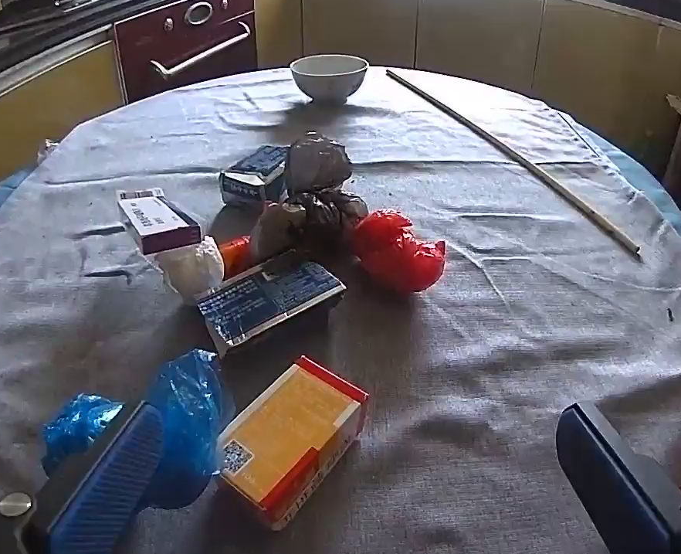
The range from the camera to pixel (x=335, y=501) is 24 centimeters.
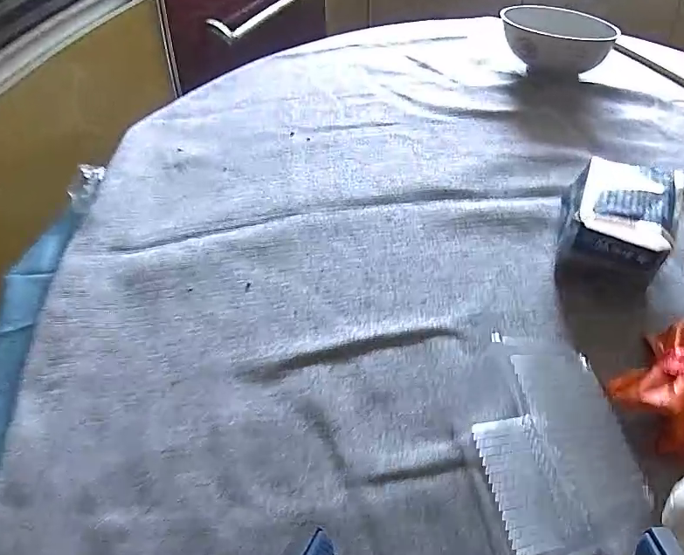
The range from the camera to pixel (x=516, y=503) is 19 centimeters.
